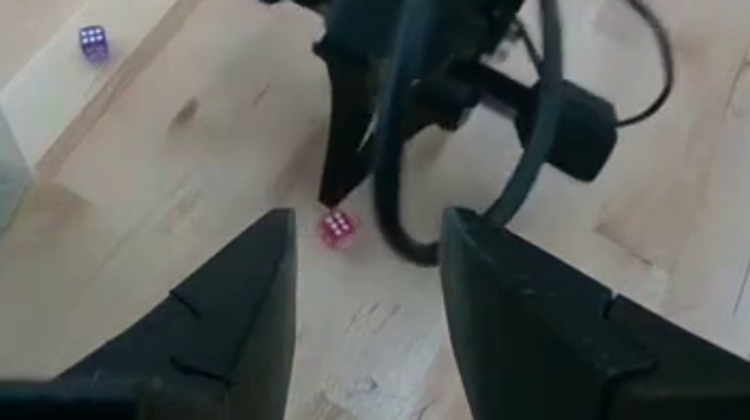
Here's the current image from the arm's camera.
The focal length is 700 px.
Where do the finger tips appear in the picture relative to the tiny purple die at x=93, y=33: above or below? Below.
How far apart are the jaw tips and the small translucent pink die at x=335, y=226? 242 millimetres.
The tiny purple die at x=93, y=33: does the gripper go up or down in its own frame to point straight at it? Down.
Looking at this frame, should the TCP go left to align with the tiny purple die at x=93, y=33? Yes.
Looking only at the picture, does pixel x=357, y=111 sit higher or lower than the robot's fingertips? Higher.
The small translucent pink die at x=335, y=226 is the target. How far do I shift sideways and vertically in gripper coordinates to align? 2 millimetres right, 117 millimetres down.
